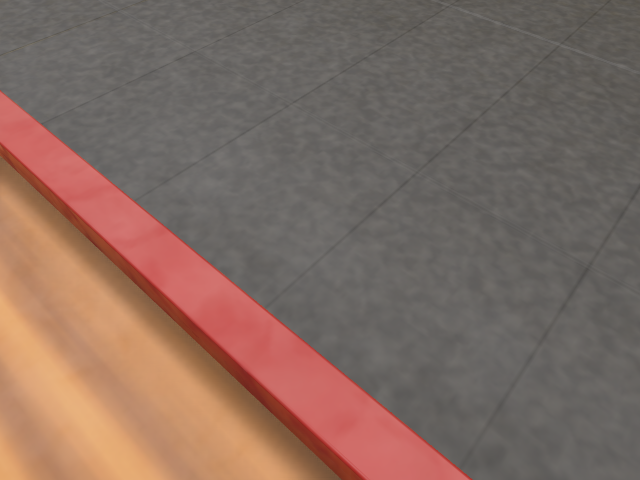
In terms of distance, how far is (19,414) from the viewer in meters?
0.231

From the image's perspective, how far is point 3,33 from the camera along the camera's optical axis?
218.8 centimetres

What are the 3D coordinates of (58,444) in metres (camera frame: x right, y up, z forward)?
(-0.125, -0.097, 0.222)

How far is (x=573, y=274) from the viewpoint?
1.341 meters

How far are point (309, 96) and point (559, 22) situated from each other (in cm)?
141.5

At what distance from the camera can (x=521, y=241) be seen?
141.7 centimetres

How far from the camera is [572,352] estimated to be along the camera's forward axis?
118.4 centimetres

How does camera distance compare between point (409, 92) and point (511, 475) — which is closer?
point (511, 475)

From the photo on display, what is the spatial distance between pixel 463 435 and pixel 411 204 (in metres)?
0.722

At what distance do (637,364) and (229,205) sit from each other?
1.210 metres

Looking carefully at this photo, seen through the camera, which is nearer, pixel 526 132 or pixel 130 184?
pixel 130 184

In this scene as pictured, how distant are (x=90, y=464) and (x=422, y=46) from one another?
7.441 ft

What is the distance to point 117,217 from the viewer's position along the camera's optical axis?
275 millimetres

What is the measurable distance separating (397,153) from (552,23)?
1345mm

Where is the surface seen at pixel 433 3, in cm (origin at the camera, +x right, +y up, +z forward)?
(59.8, 124.6, 245.6)

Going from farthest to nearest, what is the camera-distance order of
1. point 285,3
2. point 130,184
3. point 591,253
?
1. point 285,3
2. point 130,184
3. point 591,253

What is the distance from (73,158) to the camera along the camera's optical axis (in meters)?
0.308

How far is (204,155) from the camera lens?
1651 mm

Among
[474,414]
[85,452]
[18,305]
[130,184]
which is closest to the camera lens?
[85,452]

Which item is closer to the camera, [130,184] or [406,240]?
[406,240]

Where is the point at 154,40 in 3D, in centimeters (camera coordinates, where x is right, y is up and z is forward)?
(-76.9, 92.7, 216.6)

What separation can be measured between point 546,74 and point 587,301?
1184mm

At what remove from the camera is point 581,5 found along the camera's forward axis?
8.089ft
